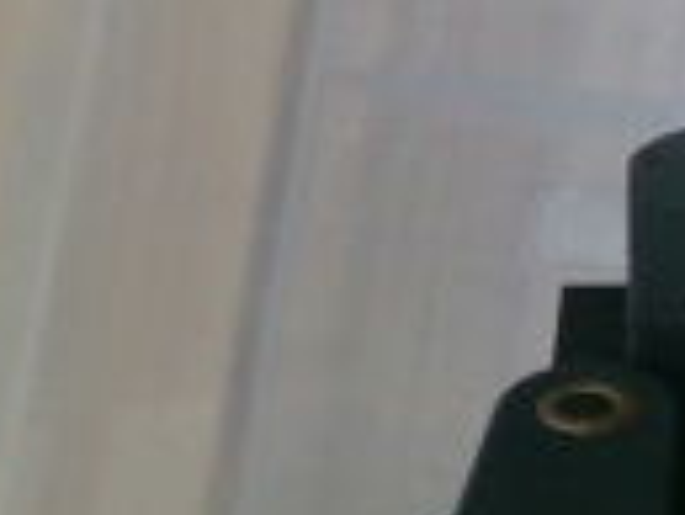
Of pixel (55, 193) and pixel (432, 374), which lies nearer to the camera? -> pixel (432, 374)
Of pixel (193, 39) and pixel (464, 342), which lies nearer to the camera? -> pixel (464, 342)
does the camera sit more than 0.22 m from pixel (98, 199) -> yes
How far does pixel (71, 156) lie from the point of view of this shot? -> 0.349 m
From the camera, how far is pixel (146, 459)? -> 0.331 m
